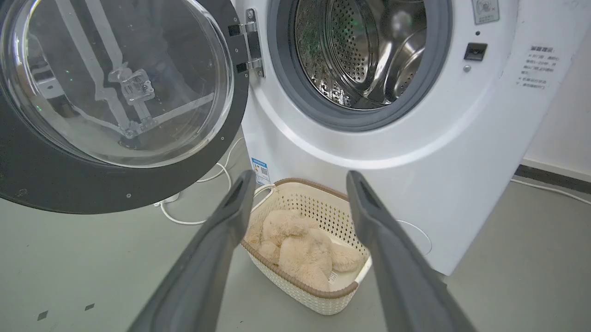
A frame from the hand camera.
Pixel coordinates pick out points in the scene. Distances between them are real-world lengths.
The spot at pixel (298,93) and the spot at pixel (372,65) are 0.36 meters apart.
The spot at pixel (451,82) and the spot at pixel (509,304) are 0.50 meters apart.
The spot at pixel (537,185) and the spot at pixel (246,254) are 0.96 meters apart.
